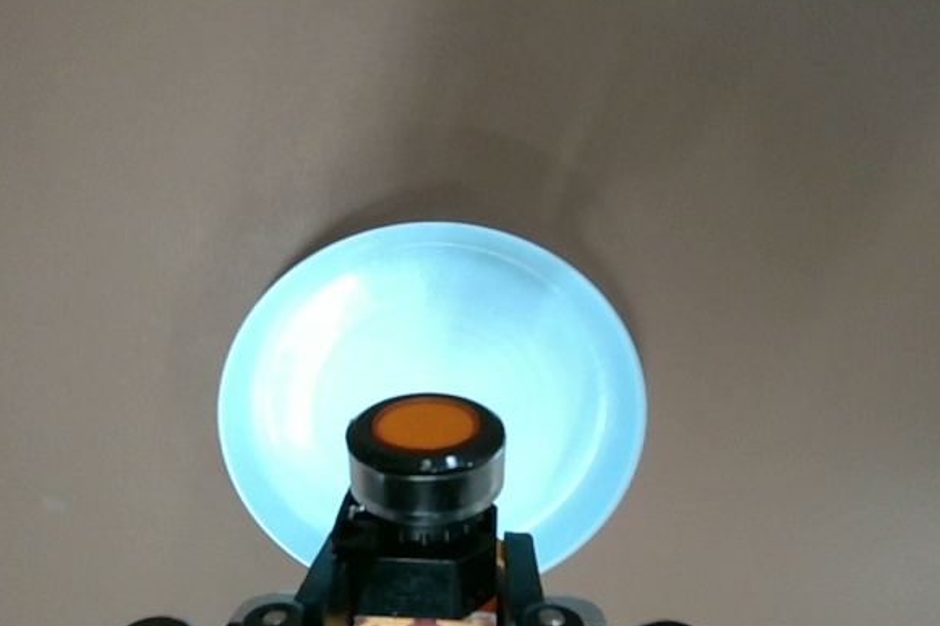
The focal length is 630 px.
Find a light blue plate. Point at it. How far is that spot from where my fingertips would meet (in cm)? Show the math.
Where the fingertips would meet: at (427, 590), depth ≈ 16.4 cm
Light blue plate: at (452, 308), depth ≈ 26.8 cm
Ahead = object depth − fingertip depth = 26.8 − 16.4 = 10.4 cm
Right of the fingertips ≈ 0.4 cm
Down from the fingertips ≈ -8.1 cm
Distance = √(ahead² + right² + down²) = √(10.4² + 0.4² + (-8.1)²) = 13.2 cm
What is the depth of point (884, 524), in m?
0.332
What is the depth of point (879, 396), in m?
0.302
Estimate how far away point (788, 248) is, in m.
0.273
